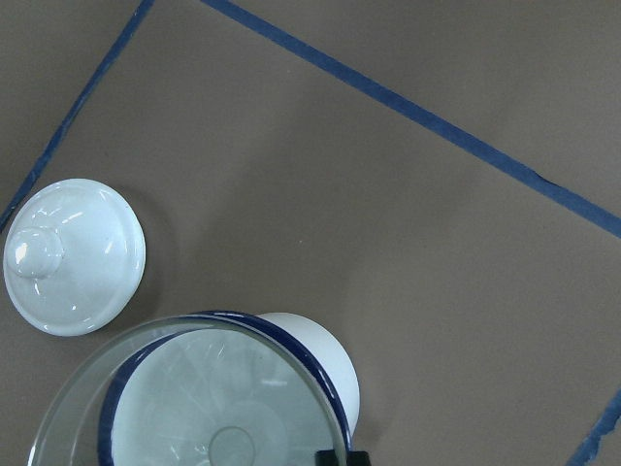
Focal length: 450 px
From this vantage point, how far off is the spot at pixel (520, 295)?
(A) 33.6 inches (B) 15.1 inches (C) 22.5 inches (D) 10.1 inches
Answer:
D
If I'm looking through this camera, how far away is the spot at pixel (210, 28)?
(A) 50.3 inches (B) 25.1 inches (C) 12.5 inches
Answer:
C
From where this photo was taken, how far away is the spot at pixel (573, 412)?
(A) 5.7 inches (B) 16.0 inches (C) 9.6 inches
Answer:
C
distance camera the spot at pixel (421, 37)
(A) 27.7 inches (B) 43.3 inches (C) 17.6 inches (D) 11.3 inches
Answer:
D
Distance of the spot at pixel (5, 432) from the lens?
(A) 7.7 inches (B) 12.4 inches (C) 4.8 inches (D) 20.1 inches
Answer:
B
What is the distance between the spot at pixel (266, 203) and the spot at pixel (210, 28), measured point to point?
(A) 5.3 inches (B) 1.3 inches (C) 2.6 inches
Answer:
A
